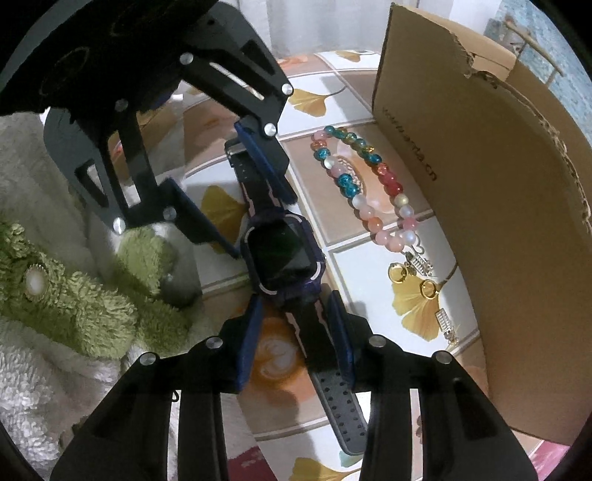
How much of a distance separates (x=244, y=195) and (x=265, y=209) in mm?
25

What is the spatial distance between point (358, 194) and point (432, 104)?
78mm

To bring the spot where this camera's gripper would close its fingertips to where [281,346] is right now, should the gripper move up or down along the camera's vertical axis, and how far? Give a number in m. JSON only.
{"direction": "down", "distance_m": 0.024}

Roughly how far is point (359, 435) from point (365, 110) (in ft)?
0.828

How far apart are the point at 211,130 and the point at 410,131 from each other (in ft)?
0.542

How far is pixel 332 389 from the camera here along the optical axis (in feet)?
0.339

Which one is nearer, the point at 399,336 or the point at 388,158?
the point at 399,336

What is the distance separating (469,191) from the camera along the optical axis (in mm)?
95

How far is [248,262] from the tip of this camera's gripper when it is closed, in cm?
3.8

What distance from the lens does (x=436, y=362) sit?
0.200 feet

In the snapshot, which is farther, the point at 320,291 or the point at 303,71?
the point at 303,71

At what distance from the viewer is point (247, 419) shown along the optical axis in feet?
0.366

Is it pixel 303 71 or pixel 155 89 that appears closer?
pixel 155 89

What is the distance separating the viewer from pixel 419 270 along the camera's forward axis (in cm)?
13.4

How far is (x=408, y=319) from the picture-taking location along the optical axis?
12.6 centimetres

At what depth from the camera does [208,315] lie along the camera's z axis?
13.3 cm

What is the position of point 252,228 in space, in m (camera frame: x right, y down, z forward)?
(-0.024, -0.009, 0.129)

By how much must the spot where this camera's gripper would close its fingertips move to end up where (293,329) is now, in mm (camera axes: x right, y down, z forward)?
(-1, 12, -7)

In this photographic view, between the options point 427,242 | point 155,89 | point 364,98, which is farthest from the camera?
point 364,98

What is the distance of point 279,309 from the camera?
0.123 metres

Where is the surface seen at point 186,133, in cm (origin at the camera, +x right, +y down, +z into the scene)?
(-10.3, -10.7, 18.2)

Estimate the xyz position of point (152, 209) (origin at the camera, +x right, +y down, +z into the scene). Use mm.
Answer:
(-69, -17, 94)

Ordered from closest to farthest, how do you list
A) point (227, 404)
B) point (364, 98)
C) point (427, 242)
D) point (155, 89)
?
1. point (155, 89)
2. point (227, 404)
3. point (427, 242)
4. point (364, 98)

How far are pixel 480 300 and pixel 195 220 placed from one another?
0.182m

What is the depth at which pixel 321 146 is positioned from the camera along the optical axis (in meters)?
0.161

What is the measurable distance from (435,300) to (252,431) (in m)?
0.148

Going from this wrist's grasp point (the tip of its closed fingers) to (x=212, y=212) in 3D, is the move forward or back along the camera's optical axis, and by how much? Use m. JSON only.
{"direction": "forward", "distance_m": 0.024}
